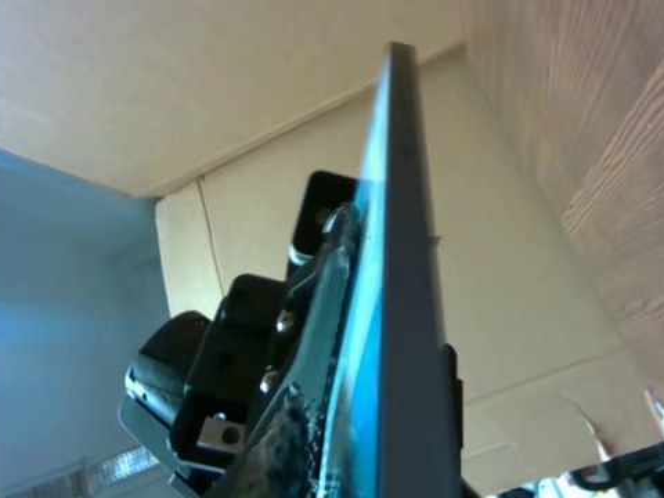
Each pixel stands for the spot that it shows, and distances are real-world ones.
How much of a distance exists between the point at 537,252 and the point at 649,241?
1.076 ft

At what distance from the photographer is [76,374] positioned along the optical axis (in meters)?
2.200

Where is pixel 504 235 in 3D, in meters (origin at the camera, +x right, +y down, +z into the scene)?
(0.316, -0.024, 0.804)

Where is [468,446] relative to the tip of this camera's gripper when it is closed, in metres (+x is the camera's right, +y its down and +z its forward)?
(0.227, 0.301, 0.655)

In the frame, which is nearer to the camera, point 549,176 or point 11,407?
point 549,176

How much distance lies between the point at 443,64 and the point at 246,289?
833 mm

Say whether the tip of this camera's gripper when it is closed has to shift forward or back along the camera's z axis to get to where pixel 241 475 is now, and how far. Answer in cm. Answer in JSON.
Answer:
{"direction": "back", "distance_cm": 3.5}

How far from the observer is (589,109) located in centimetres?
44.4

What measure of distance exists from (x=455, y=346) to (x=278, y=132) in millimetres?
533

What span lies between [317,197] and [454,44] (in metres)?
0.757

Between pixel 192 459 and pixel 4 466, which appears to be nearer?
pixel 192 459

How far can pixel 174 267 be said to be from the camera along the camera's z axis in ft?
3.078

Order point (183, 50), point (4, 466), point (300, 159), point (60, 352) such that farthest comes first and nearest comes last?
point (60, 352) → point (4, 466) → point (300, 159) → point (183, 50)

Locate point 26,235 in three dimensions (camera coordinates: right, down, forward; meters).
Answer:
(-1.407, -0.061, 2.135)

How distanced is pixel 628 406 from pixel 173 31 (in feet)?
2.865

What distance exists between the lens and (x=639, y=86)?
0.341m

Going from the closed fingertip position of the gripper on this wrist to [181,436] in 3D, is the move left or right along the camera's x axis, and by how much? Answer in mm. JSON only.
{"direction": "left", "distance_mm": 57}

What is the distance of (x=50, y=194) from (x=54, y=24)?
1954 mm

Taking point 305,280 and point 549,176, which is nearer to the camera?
point 305,280

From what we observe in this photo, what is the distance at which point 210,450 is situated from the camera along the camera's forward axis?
0.497 ft

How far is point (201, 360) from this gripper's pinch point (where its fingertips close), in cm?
9.4

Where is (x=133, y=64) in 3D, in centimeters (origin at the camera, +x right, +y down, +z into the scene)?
(-27.4, -25.6, 63.2)

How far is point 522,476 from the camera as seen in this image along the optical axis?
71.4 centimetres

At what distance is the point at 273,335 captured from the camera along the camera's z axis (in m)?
0.161

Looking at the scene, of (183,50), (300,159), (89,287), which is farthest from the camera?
(89,287)

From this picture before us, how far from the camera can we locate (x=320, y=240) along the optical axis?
0.652 feet

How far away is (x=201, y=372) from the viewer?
168 millimetres
